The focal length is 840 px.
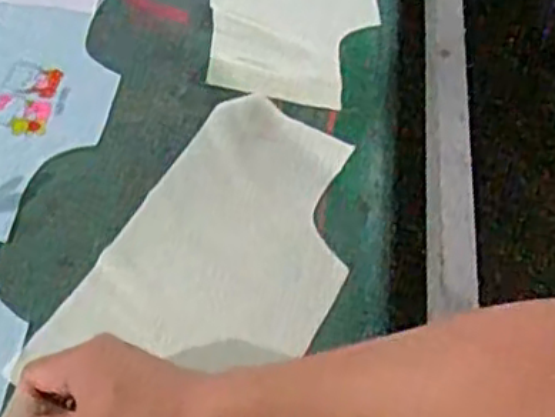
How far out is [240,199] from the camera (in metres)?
0.683

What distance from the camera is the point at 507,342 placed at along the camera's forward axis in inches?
18.10

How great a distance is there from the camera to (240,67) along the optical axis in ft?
2.498

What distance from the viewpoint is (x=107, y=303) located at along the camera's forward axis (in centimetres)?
60.7

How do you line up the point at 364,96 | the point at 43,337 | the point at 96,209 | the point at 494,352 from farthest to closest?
1. the point at 364,96
2. the point at 96,209
3. the point at 43,337
4. the point at 494,352

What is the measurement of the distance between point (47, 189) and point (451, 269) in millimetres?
328

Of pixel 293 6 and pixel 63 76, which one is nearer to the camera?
pixel 63 76

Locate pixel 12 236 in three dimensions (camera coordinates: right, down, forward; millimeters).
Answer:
(-203, 22, 631)

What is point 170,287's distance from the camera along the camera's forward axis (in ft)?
2.045

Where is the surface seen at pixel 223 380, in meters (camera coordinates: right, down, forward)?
(-0.033, 0.103, 0.510)

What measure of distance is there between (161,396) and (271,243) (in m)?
0.190

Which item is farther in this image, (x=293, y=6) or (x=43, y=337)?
(x=293, y=6)

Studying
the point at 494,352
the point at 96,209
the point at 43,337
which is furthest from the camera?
the point at 96,209

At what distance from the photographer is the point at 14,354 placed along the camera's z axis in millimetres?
572

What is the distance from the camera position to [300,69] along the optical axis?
2.532ft

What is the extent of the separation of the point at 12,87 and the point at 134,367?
0.322 metres

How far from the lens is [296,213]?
67.9cm

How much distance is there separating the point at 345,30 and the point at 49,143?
30.8 cm

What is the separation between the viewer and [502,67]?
46.73 inches

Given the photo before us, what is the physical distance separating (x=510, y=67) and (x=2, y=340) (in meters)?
0.834

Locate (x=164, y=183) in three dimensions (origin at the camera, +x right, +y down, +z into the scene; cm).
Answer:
(-9.1, -2.0, 67.8)

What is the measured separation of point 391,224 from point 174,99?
8.70 inches
